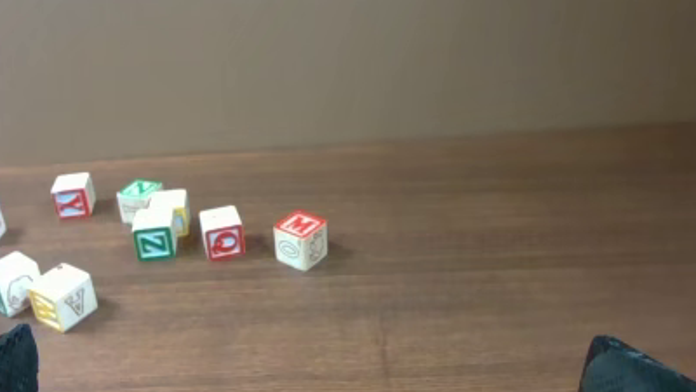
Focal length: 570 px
Question: Would moving the gripper 500 mm in its pointing direction leave it still before the pale wooden cube located at column 61, row 293?
Answer: no

Question: Compared with the jaws, is the pale wooden cube located at column 61, row 293 on the left or the right?
Answer: left

